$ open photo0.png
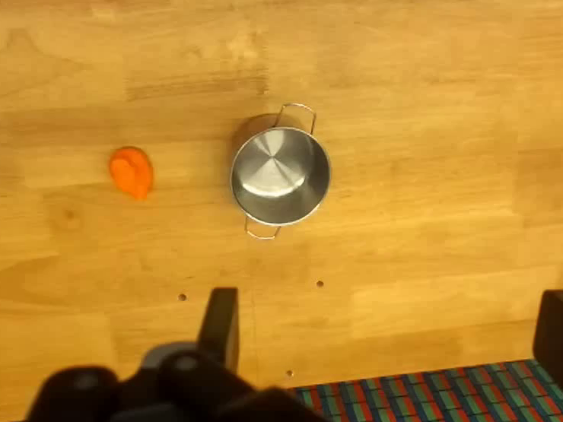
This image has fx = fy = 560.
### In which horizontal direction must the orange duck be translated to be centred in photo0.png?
Right

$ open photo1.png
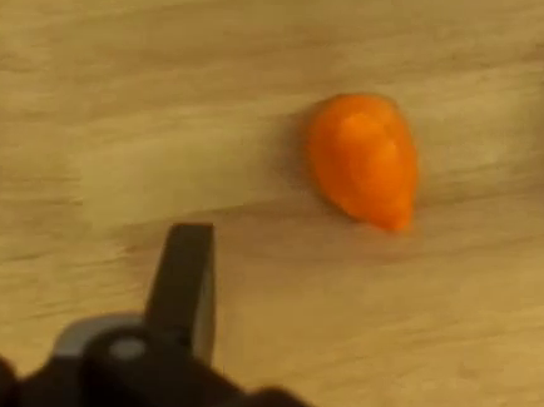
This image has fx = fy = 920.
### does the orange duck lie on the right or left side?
Right

